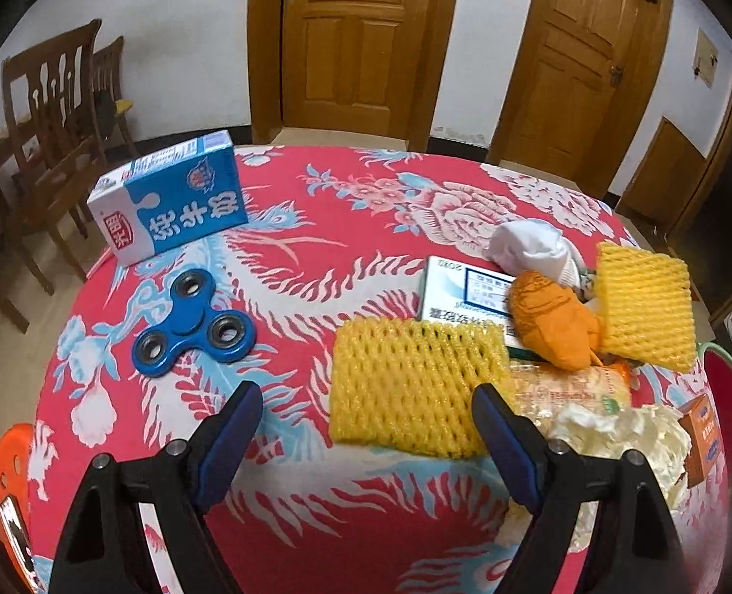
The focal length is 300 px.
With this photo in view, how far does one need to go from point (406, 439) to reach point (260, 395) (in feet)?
0.207

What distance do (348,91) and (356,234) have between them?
1.717 m

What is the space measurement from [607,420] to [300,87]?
1966mm

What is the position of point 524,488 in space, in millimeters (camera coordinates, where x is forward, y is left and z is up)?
(60, -43, -52)

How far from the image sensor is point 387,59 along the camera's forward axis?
1.272 metres

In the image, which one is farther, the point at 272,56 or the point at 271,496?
the point at 272,56

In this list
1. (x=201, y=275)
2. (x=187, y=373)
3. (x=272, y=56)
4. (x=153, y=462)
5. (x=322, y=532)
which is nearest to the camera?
(x=153, y=462)

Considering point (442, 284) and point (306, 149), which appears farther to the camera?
point (306, 149)

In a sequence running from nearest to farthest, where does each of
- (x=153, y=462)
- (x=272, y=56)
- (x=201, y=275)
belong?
(x=153, y=462) → (x=201, y=275) → (x=272, y=56)

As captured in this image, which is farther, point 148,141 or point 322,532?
point 148,141

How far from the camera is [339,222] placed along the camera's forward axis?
0.211 metres

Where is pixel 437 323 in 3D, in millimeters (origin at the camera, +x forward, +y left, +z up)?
(137, -33, -12)

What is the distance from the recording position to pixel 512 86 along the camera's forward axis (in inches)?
45.03

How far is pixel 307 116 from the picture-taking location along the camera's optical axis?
161.0 cm

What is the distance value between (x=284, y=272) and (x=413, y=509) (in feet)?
0.482

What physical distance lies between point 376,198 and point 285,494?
21.5 cm

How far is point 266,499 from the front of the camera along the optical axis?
0.328ft

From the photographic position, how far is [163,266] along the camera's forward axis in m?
0.174

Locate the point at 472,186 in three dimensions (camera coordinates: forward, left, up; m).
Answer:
(0.268, -0.104, 0.109)

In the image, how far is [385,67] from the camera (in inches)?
51.80

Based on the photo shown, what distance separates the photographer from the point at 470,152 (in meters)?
1.501

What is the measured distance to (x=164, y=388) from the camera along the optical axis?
12.3 cm

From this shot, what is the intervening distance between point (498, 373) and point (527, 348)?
0.024 meters
